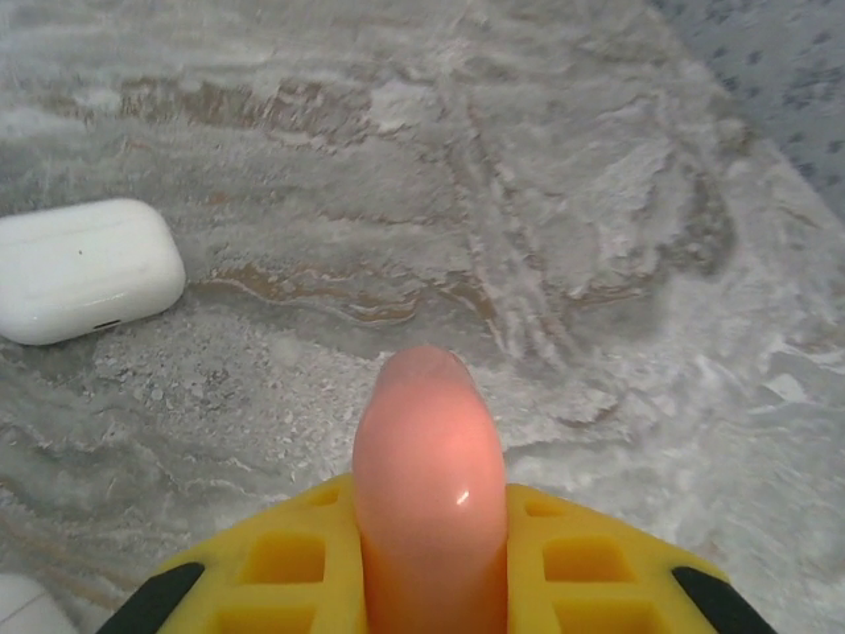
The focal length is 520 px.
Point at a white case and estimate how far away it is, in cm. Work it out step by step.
Location: (89, 267)
Edges: (76, 205), (97, 330)
Apparent size = √((97 - 76)² + (330 - 205)²) = 127 px
True size ≈ 4.4 cm
Depth = focal length · true size / apparent size = 520 · 4.4 / 127 = 18.0 cm
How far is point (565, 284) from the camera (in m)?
0.283
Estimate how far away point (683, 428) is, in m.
0.272
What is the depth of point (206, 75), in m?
0.247
